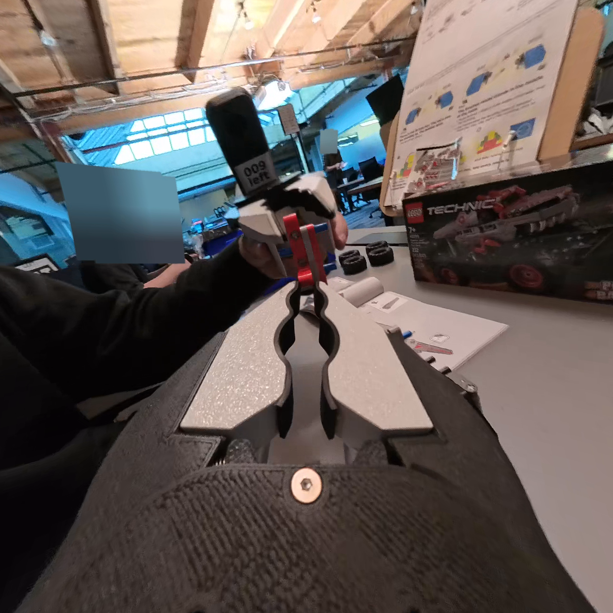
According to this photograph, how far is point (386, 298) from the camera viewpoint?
42.2 cm

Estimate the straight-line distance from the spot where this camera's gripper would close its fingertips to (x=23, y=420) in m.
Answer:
0.329

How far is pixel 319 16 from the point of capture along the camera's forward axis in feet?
14.520

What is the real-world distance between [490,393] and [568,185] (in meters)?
0.215

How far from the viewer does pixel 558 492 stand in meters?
0.152

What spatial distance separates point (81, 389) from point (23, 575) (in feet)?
0.680

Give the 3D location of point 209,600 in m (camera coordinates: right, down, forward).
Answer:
(-0.014, 0.043, 0.037)

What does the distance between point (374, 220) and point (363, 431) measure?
5.071 m

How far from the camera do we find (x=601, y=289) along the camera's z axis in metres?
0.264

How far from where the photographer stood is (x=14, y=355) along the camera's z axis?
270 millimetres

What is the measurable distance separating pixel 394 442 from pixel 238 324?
0.215ft

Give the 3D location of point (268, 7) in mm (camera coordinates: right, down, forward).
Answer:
(-567, -4484, 3853)

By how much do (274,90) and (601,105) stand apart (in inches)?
184.61

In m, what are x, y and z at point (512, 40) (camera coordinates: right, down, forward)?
(0.310, -0.400, 0.387)

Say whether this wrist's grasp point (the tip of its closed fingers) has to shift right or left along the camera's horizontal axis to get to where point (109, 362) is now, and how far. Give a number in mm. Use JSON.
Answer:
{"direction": "left", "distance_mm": 269}

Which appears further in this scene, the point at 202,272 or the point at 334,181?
the point at 334,181

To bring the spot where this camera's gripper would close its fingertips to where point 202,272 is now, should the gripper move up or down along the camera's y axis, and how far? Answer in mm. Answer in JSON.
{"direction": "up", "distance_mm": 31}

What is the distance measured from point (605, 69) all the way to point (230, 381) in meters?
3.775

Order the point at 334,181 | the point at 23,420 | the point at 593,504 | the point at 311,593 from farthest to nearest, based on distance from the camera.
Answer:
1. the point at 334,181
2. the point at 23,420
3. the point at 593,504
4. the point at 311,593

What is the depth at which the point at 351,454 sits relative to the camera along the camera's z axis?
0.683 feet

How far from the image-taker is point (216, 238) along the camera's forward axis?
1709 mm

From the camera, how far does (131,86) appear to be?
413.1 centimetres

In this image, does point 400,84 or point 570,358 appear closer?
point 570,358

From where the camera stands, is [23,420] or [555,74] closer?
[23,420]

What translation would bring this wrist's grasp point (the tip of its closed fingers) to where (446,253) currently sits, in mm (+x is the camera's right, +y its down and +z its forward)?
(209, -64, 230)

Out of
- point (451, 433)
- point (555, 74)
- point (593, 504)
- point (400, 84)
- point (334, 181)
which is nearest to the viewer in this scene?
point (451, 433)

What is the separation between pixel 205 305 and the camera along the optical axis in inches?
13.70
